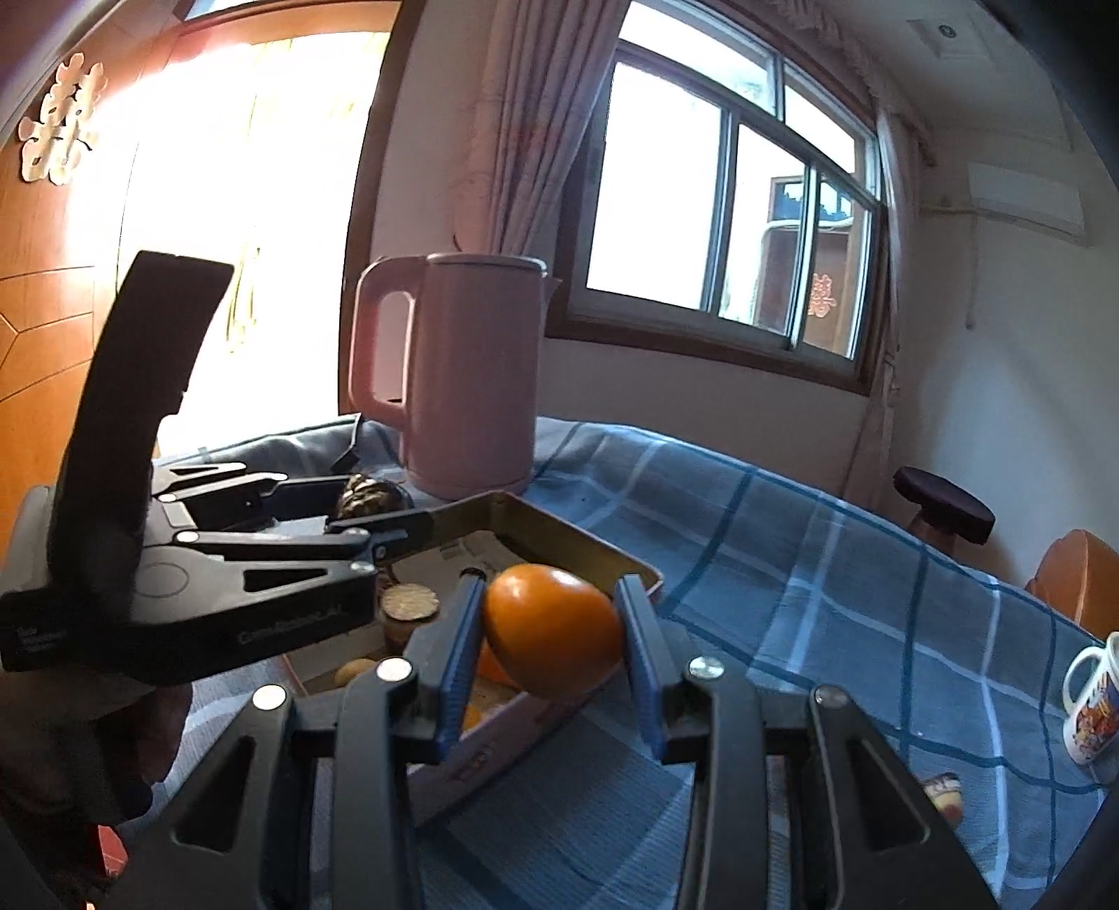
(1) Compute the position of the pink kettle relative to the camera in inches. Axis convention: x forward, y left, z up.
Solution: 15.0, 2.9, 2.1
